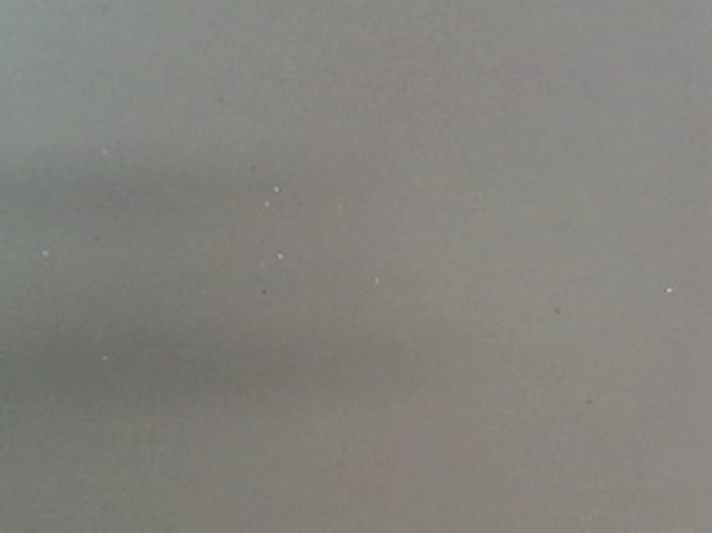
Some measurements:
- Give me the range from the camera to the spot at pixel column 593, row 519. Reply in plain English.
- The distance from the camera to the spot at pixel column 593, row 519 comes out to 54.8 cm.
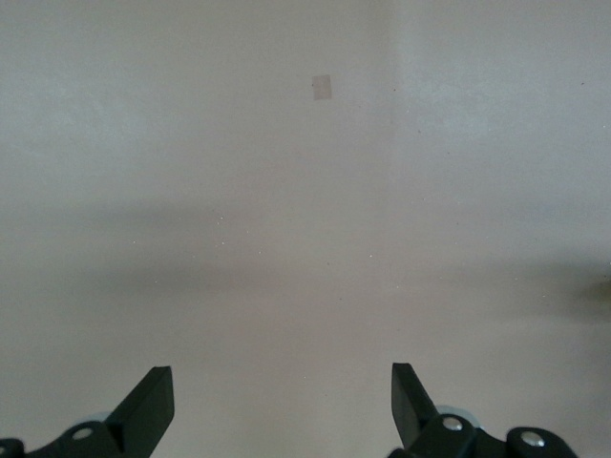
- Give me the range from the camera to the spot at pixel column 523, row 133. Reply in plain English.
- The distance from the camera to the spot at pixel column 523, row 133 comes out to 50.0 cm.
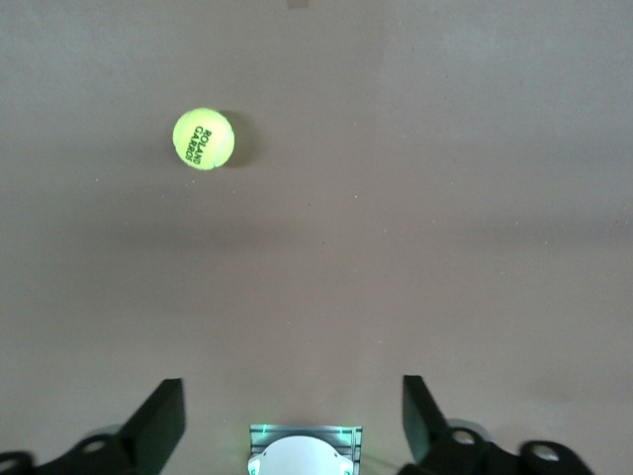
- Give me the range from the camera to the spot at pixel column 114, row 107. Reply in plain English.
- The distance from the camera to the spot at pixel column 114, row 107 comes out to 46.5 cm.
